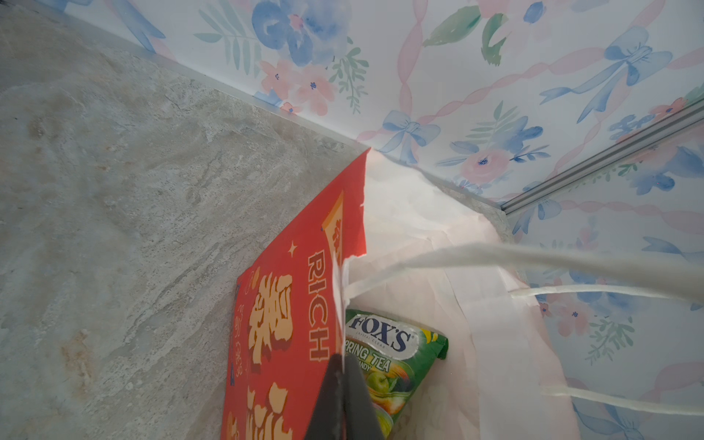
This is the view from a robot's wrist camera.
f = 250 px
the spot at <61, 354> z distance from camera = 23 centimeters
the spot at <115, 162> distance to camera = 31 centimeters
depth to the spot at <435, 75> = 47 centimeters
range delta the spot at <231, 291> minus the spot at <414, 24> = -8 centimeters
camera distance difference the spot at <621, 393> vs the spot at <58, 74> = 25 centimeters
